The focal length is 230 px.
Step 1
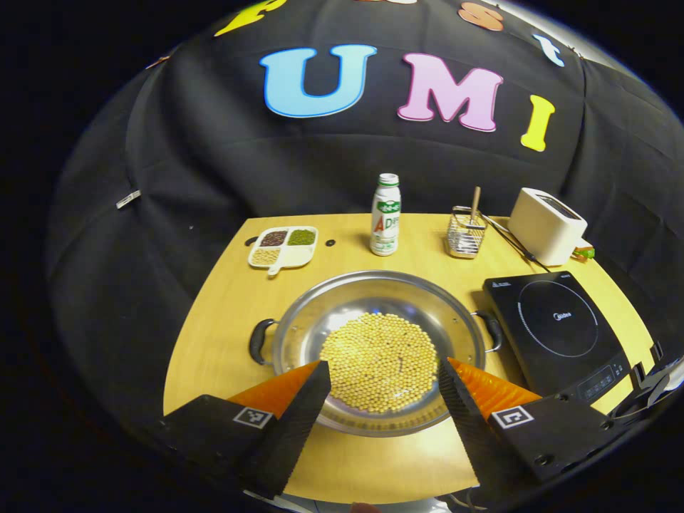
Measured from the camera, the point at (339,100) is 50.8cm away.
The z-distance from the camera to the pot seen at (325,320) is 35.4cm.
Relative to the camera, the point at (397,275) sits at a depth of 35.4cm.
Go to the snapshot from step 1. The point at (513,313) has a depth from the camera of 27.9cm.
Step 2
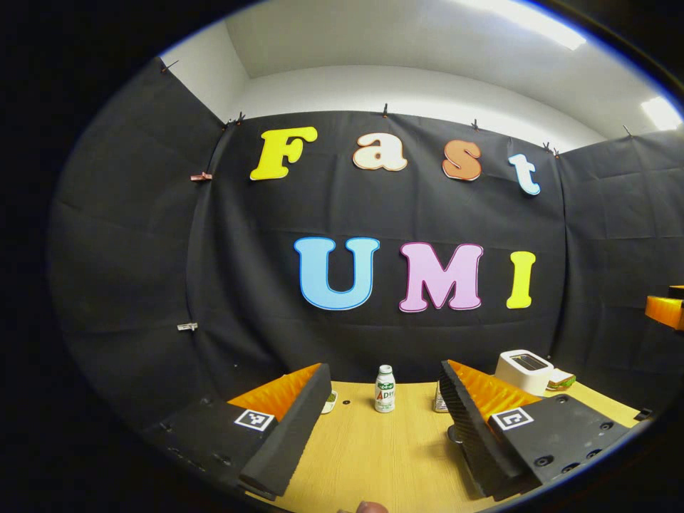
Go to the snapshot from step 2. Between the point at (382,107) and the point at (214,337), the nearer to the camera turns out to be the point at (214,337).
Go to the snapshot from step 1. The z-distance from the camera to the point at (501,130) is 52.5cm.
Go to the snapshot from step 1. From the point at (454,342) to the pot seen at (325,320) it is 20.6cm.
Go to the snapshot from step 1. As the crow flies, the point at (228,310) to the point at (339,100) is 65.8cm.
